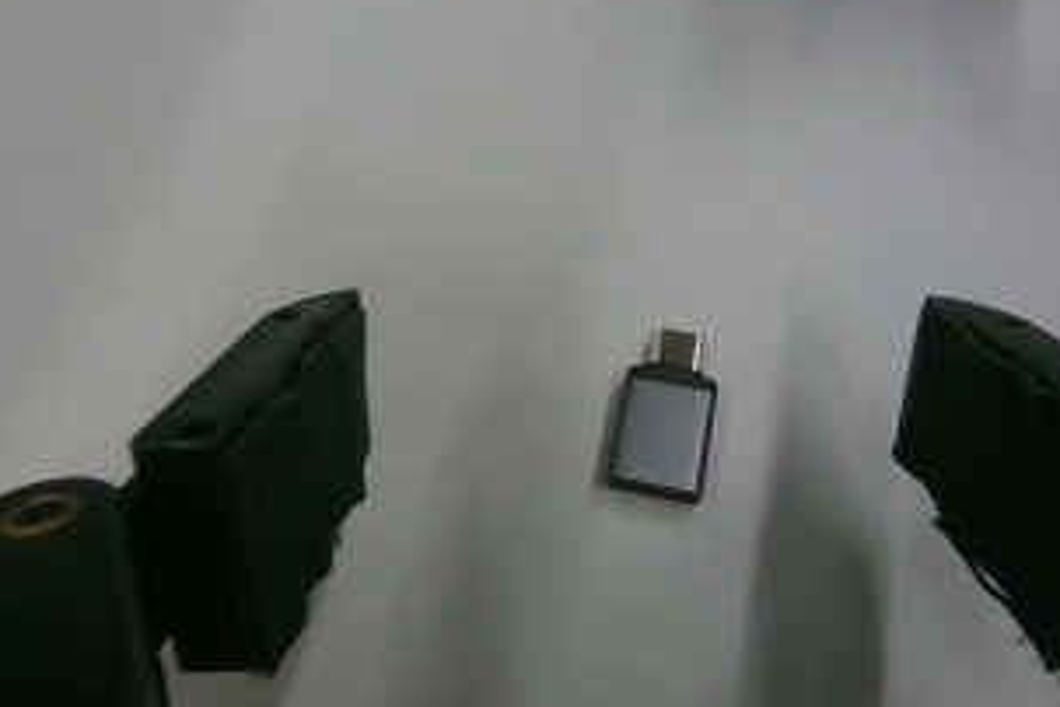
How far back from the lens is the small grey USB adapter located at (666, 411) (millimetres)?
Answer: 115
